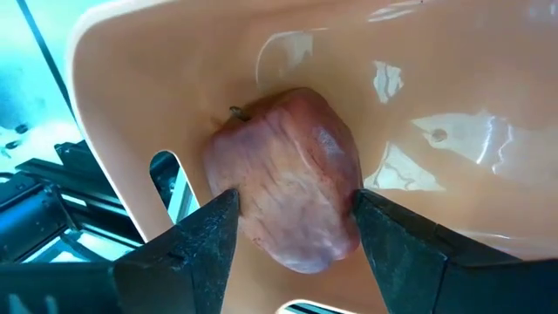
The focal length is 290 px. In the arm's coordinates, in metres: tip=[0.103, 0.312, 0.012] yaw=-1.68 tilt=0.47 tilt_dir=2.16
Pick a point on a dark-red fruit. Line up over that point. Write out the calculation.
Dark-red fruit: pixel (292, 175)
Where the gripper would land: (305, 206)
Offset right in the image ≈ -0.006 m
Offset up in the image ≈ 0.012 m
Image right, in the arm's axes = (cos(yaw), sin(yaw)) = (cos(-1.68), sin(-1.68)) = (-0.109, -0.994)
Image up, in the arm's axes = (-sin(yaw), cos(yaw)) = (0.994, -0.109)
Move = offset right × image right + offset up × image up = -0.006 × (-0.109, -0.994) + 0.012 × (0.994, -0.109) = (0.013, 0.005) m
New position = tip + move = (0.103, 0.312) + (0.013, 0.005) = (0.116, 0.317) m
Length of the move = √(0.013² + 0.005²) = 0.014 m
Lined up already (within 0.02 m)? 0.014 < 0.02, so yes
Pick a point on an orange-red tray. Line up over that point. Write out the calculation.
Orange-red tray: pixel (436, 131)
Where the gripper would land: (305, 206)
Offset right in the image ≈ 0.042 m
Offset up in the image ≈ 0.017 m
Image right, in the arm's axes = (cos(yaw), sin(yaw)) = (cos(-1.68), sin(-1.68)) = (-0.109, -0.994)
Image up, in the arm's axes = (-sin(yaw), cos(yaw)) = (0.994, -0.109)
Move = offset right × image right + offset up × image up = 0.042 × (-0.109, -0.994) + 0.017 × (0.994, -0.109) = (0.012, -0.044) m
New position = tip + move = (0.103, 0.312) + (0.012, -0.044) = (0.115, 0.268) m
Length of the move = √(0.012² + (-0.044)²) = 0.046 m
Lined up already (within 0.02 m)? 0.046 ≥ 0.02, so no
